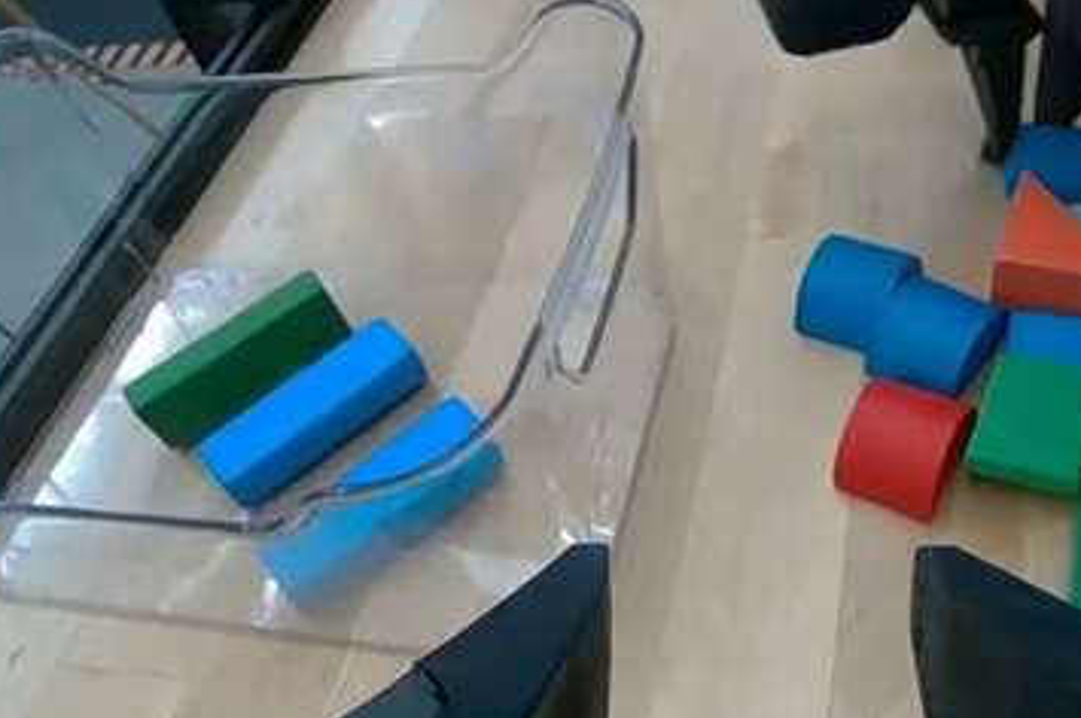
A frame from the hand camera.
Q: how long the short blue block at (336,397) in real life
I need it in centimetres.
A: About 7.3 centimetres.
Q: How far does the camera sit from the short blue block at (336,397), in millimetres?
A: About 319 millimetres from the camera.
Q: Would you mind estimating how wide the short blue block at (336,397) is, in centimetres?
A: About 2.6 centimetres.
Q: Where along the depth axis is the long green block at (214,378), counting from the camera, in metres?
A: Roughly 0.332 metres.
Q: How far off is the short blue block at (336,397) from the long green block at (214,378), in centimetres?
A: Straight line: 4.8 centimetres.
